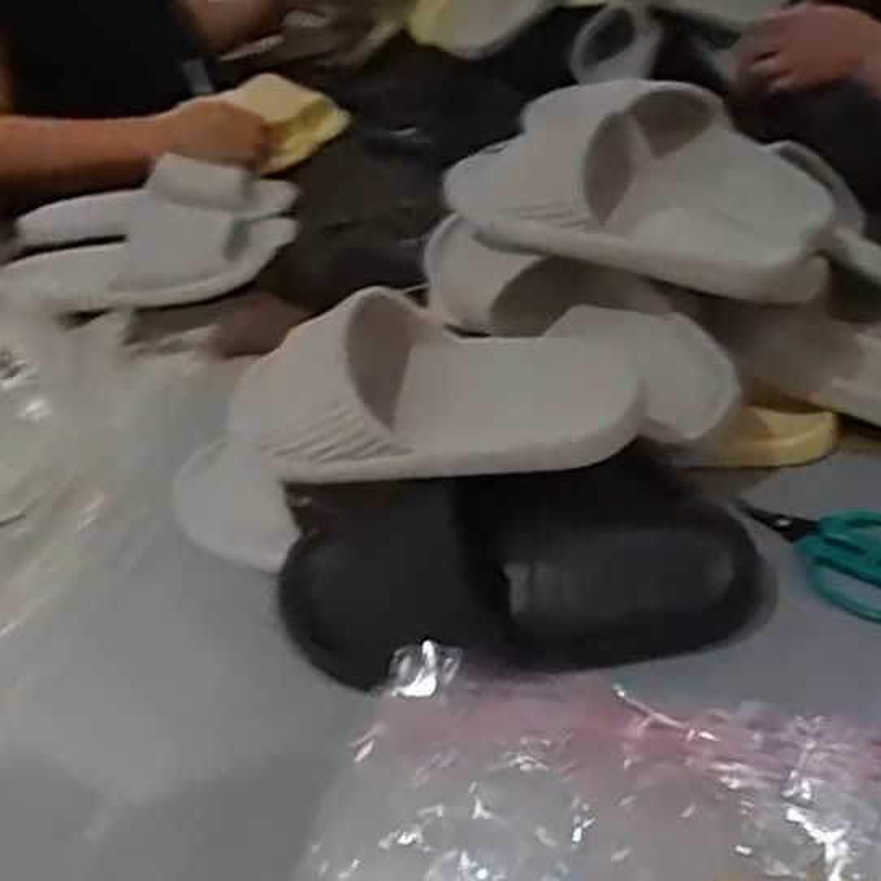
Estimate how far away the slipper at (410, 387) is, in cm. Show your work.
Opposite edges: (237, 384), (642, 387)
Actual size across the view ≈ 22.9 cm
Size in pixels = √((642 - 237)² + (387 - 384)²) = 405 px
Focal length ≈ 980 px
Depth = focal length · actual size / size in pixels = 980 · 22.9 / 405 = 55.4 cm
